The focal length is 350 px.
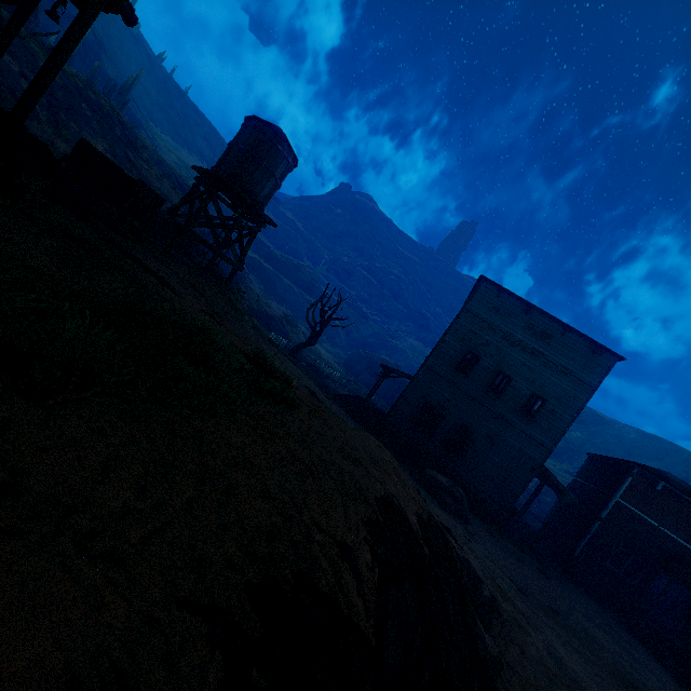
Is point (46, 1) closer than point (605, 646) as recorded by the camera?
No

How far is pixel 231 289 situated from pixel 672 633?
26.8 metres

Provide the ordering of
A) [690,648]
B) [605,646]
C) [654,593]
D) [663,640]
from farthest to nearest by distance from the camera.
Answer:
[654,593], [690,648], [663,640], [605,646]

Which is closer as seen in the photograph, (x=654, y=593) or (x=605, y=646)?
(x=605, y=646)

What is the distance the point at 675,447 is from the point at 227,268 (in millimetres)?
75538

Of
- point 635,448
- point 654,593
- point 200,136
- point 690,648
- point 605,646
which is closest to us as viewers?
point 605,646

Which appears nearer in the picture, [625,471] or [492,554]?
[492,554]

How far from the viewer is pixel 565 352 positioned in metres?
18.7

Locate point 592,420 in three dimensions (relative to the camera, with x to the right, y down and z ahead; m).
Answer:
(48.56, 14.77, 68.00)

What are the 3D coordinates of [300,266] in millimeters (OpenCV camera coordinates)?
(-8665, -15346, 66812)

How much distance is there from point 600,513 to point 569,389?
7.02 metres

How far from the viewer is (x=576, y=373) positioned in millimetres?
18438

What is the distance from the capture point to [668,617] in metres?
21.7

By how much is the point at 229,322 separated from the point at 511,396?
15.4 metres

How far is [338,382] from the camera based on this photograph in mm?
32250

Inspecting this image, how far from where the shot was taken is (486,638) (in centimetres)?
672

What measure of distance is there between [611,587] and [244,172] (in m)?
26.4

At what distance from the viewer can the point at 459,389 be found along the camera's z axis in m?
19.5

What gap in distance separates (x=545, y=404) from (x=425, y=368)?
652 centimetres

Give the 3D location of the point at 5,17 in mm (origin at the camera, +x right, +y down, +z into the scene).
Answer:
(-18028, -17398, 18344)

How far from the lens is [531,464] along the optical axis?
18.3 metres

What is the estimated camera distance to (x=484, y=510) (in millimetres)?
18578

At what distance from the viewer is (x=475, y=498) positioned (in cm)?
1872
